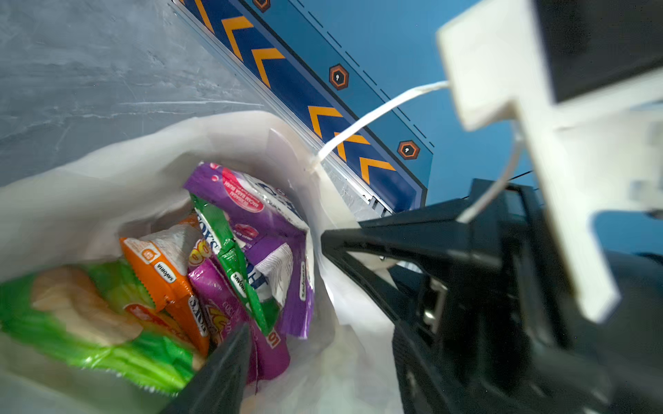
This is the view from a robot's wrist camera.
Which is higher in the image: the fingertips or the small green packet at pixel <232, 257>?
the small green packet at pixel <232, 257>
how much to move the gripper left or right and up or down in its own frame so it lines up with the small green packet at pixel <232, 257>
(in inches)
3.0 inches left and 1.7 inches down
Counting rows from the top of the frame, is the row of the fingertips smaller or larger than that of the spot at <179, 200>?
larger
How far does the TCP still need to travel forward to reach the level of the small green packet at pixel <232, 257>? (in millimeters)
100 millimeters
